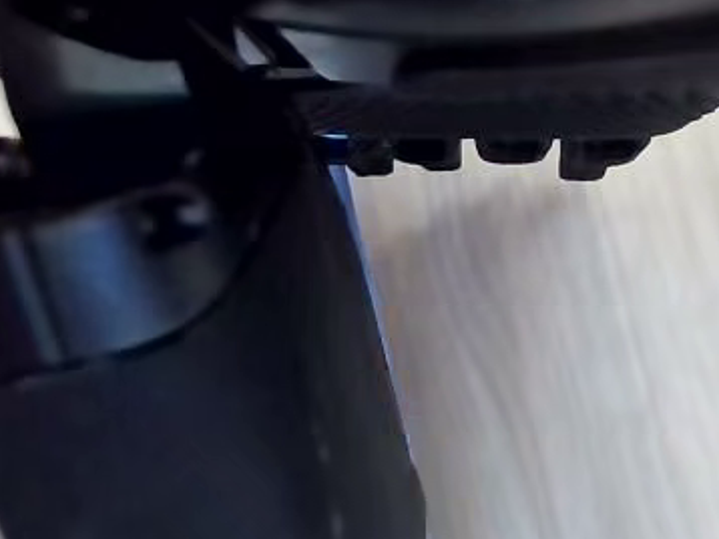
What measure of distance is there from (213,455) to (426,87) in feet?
0.130

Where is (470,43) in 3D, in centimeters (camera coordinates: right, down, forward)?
(0.9, -1.9, 5.1)

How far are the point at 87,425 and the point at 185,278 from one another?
0.014 meters

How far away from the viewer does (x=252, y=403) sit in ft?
0.186

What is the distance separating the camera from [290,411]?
6.1 centimetres

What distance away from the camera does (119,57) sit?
2.10 inches

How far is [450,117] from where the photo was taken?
0.070m

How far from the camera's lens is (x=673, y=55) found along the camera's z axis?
5.2cm

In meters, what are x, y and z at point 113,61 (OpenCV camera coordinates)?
(-0.020, -0.017, 0.053)

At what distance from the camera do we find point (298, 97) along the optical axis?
64 millimetres

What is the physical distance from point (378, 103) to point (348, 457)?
1.57 inches

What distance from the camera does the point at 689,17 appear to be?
4.7 centimetres

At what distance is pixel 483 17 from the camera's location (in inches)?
1.87

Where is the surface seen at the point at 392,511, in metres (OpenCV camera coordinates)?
(0.005, 0.033, 0.081)

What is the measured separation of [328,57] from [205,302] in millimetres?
24

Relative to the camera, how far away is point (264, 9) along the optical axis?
0.049 m

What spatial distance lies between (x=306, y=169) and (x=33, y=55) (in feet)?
0.087

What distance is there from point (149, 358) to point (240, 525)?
19 mm
